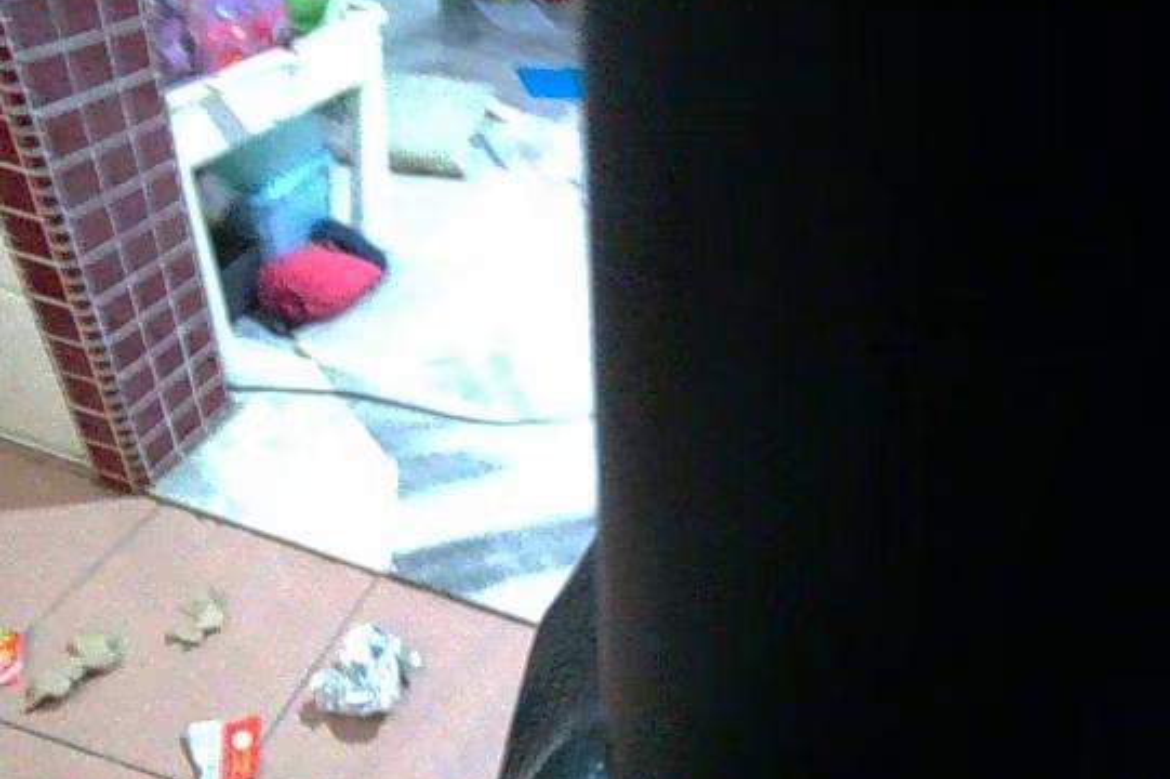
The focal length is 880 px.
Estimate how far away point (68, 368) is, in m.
0.96
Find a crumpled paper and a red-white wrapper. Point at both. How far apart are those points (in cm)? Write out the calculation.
Crumpled paper: pixel (357, 669), depth ≈ 90.3 cm
Red-white wrapper: pixel (221, 751), depth ≈ 84.7 cm
Difference across the image ≈ 12.7 cm
Depth difference = 90.3 - 84.7 = 5.6 cm
Total distance = √(difference across the image² + depth difference²) = √(12.7² + 5.6²) = 13.9 cm
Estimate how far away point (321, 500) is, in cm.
110.6
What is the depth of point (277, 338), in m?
1.34
